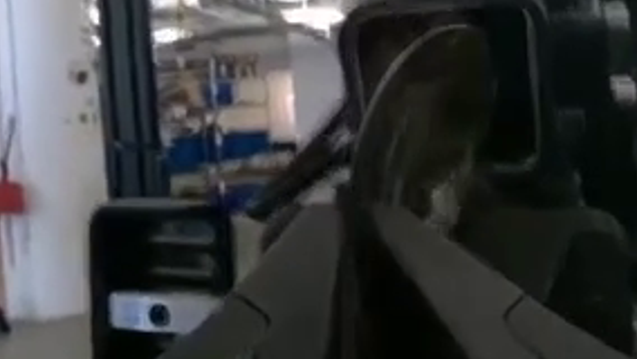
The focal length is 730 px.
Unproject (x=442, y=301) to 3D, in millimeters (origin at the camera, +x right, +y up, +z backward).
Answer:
(13, -13, -78)

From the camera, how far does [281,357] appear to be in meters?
0.065

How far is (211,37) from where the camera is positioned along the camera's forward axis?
4699 millimetres

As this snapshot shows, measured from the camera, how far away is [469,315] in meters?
0.077

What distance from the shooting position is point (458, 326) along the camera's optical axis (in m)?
0.074

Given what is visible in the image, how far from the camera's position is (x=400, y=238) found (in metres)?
0.091

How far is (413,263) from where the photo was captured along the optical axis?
8.5 centimetres

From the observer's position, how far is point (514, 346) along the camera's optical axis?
0.070 metres

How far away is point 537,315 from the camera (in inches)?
2.90
